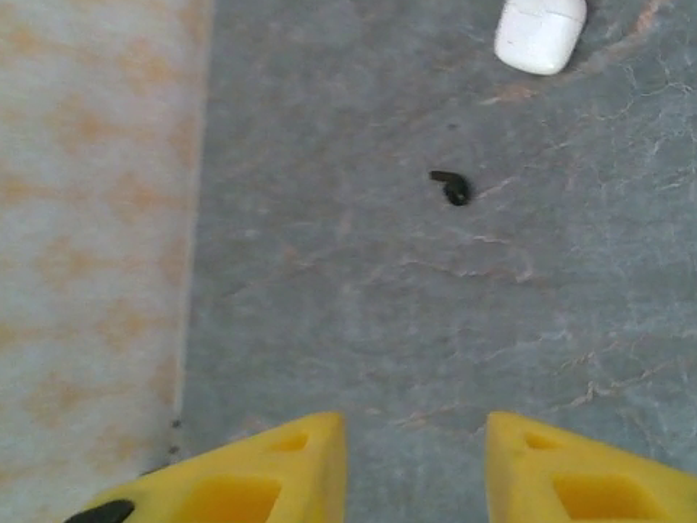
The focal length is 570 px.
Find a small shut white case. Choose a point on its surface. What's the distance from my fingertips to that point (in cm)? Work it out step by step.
Where the fingertips would meet: pixel (416, 438), depth: about 9.3 cm
Small shut white case: pixel (541, 25), depth: about 28.5 cm
Ahead = object depth - fingertip depth = 28.5 - 9.3 = 19.2 cm
Right of the fingertips: about 6.4 cm
Down from the fingertips: about -13.6 cm
Total distance = sqrt(ahead^2 + right^2 + down^2) = sqrt(19.2^2 + 6.4^2 + (-13.6)^2) = 24.4 cm
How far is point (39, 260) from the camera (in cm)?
56.4
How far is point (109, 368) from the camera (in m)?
0.623
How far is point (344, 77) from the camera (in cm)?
42.1
